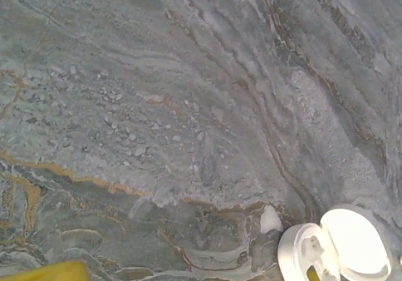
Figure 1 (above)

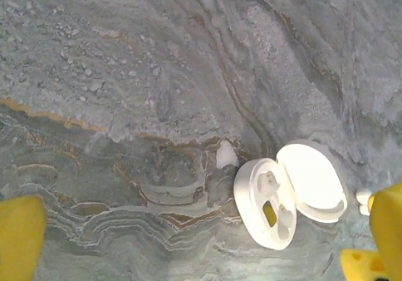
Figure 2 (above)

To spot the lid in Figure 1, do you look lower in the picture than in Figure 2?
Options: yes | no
yes
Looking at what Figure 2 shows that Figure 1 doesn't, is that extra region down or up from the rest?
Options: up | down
down
